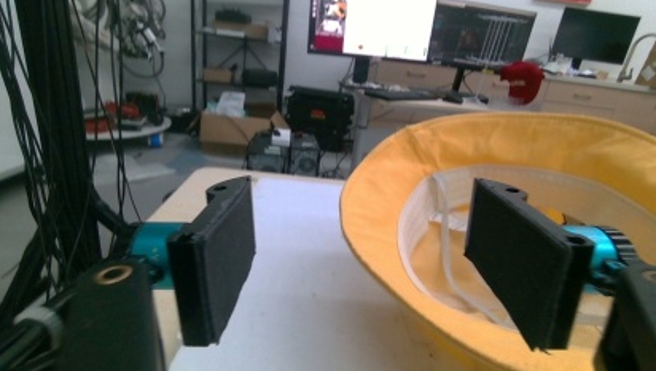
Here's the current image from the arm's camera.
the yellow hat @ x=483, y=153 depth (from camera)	27.2cm.
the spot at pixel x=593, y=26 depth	281.9cm.
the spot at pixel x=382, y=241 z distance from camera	21.3cm.
